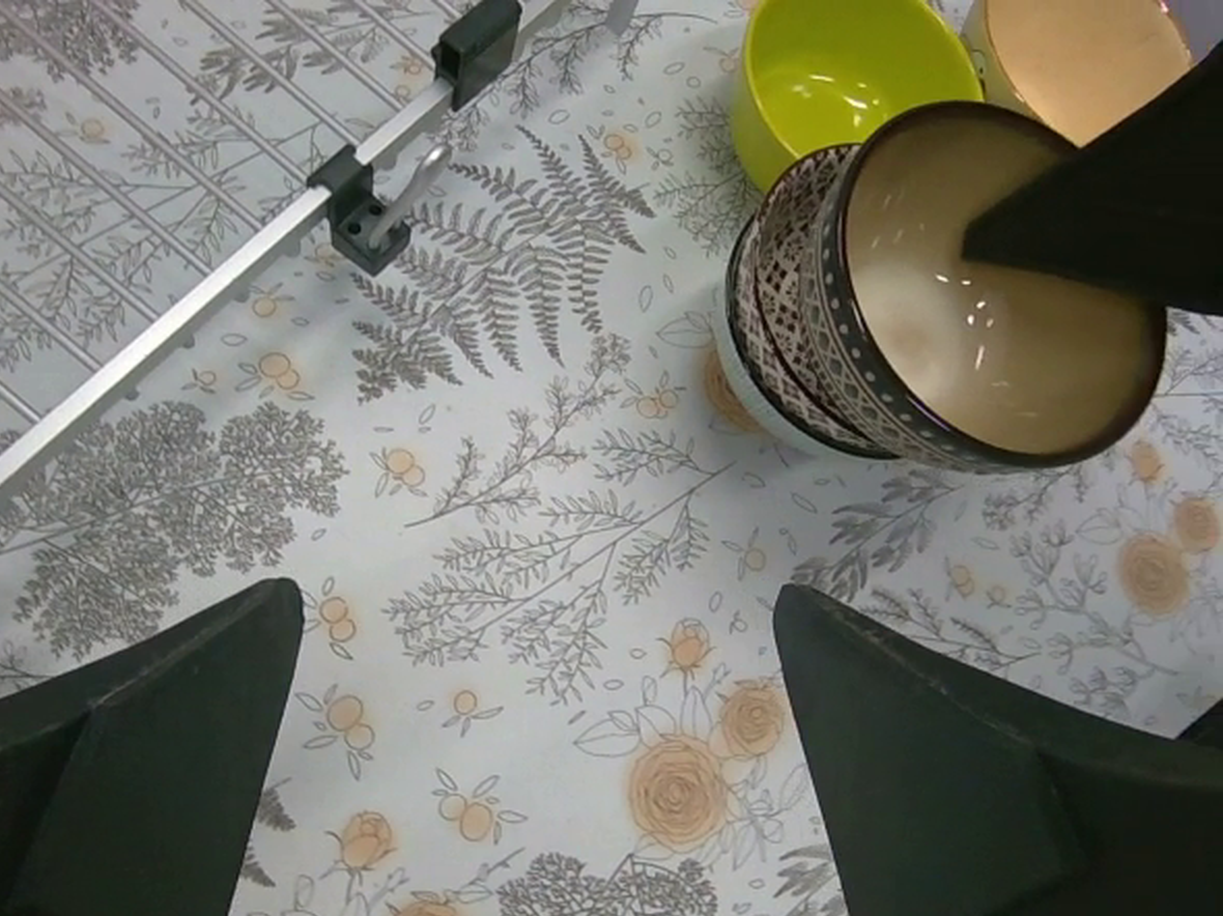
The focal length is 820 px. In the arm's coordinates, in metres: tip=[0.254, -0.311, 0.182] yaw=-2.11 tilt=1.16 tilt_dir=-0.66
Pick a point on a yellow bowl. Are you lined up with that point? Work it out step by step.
Yellow bowl: at (830, 67)
Where the gripper would land if lowered straight down: (426, 664)
Offset right in the image ~ 0.173 m
Offset up in the image ~ 0.278 m
Image right, in the arm's axes = (cos(yaw), sin(yaw)) = (cos(-2.11), sin(-2.11)) = (-0.513, -0.858)
Image up, in the arm's axes = (-sin(yaw), cos(yaw)) = (0.858, -0.513)
Move = offset right * image right + offset up * image up = 0.173 * (-0.513, -0.858) + 0.278 * (0.858, -0.513) = (0.150, -0.291) m
New position = tip + move = (0.254, -0.311) + (0.150, -0.291) = (0.404, -0.602) m
Length of the move = sqrt(0.150**2 + (-0.291)**2) = 0.327 m
Lined up (within 0.02 m)? 0.327 >= 0.02, so no
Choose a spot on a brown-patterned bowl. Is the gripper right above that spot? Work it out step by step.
Brown-patterned bowl: at (977, 367)
Where the gripper would land if lowered straight down: (426, 664)
Offset right in the image ~ 0.155 m
Offset up in the image ~ 0.088 m
Image right, in the arm's axes = (cos(yaw), sin(yaw)) = (cos(-2.11), sin(-2.11)) = (-0.513, -0.858)
Image up, in the arm's axes = (-sin(yaw), cos(yaw)) = (0.858, -0.513)
Move = offset right * image right + offset up * image up = 0.155 * (-0.513, -0.858) + 0.088 * (0.858, -0.513) = (-0.004, -0.178) m
New position = tip + move = (0.254, -0.311) + (-0.004, -0.178) = (0.250, -0.489) m
Length of the move = sqrt((-0.004)**2 + (-0.178)**2) = 0.178 m
Lined up (within 0.02 m)? 0.178 >= 0.02, so no
